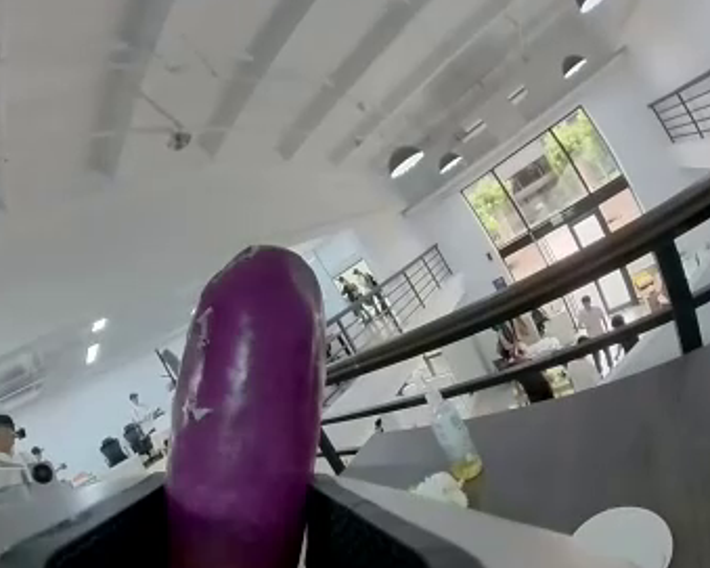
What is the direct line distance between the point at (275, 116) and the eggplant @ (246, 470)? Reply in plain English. Going straight from the point at (275, 116) to the eggplant @ (246, 470) covers 4.50 m.
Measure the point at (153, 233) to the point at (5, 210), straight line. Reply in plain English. Going straight from the point at (153, 233) to the point at (5, 210) covers 1.44 m.
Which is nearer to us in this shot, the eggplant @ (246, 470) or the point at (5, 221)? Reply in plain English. Between the eggplant @ (246, 470) and the point at (5, 221), the one that comes first in depth is the eggplant @ (246, 470).
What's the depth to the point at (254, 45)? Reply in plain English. Measured from the camera, the point at (254, 45) is 2.74 m away.
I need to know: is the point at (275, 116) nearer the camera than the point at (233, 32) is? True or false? False
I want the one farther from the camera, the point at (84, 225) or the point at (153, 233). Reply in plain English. When the point at (84, 225) and the point at (153, 233) are compared by camera distance, the farther is the point at (153, 233).
